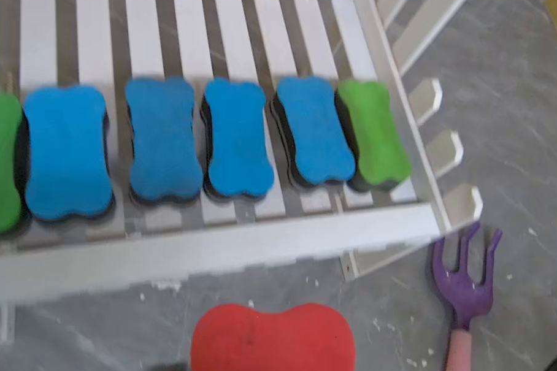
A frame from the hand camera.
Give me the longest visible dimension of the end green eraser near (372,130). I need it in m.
0.069

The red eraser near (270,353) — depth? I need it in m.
0.093

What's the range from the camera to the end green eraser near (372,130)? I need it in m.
0.261

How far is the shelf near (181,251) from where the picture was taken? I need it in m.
0.215

